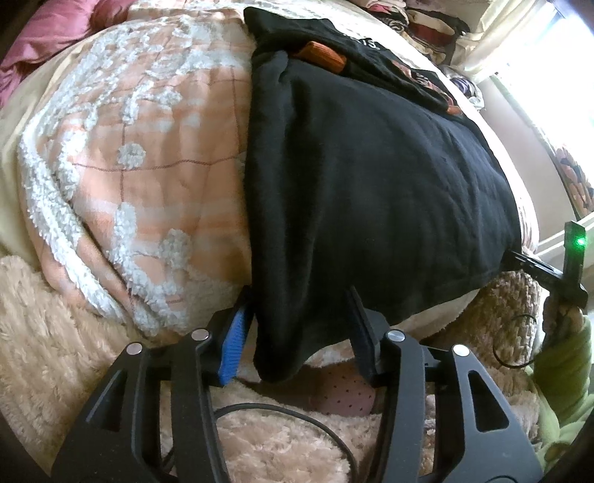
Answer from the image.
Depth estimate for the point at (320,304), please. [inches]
4.8

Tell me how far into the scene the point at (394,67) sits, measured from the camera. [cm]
24.5

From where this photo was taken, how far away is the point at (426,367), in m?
0.061

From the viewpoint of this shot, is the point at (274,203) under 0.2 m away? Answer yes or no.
Yes

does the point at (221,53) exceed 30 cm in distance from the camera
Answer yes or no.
No

